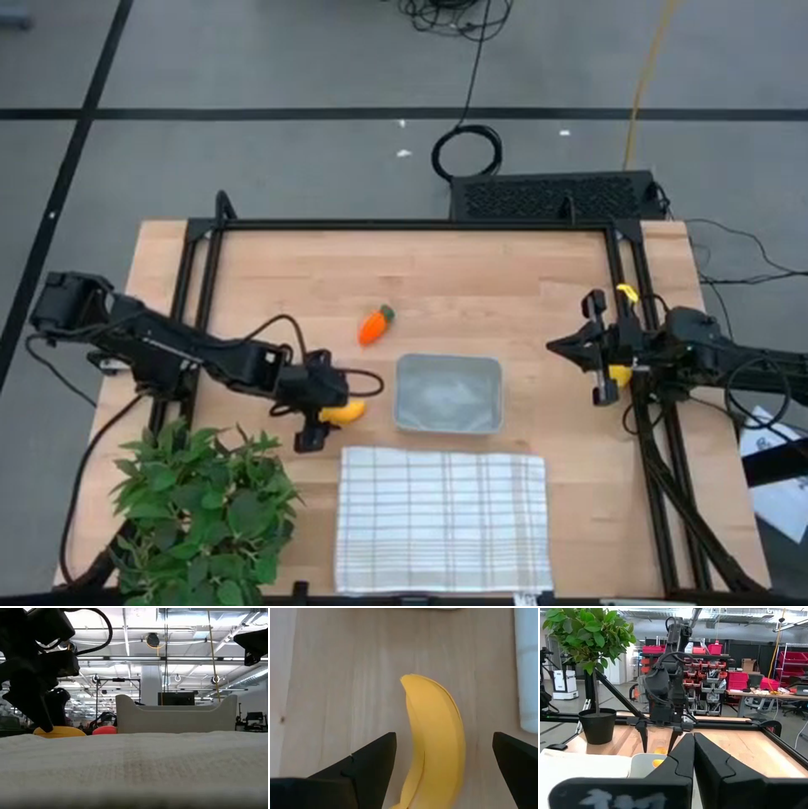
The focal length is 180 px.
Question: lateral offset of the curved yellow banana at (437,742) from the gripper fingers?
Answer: Around 0.6cm left.

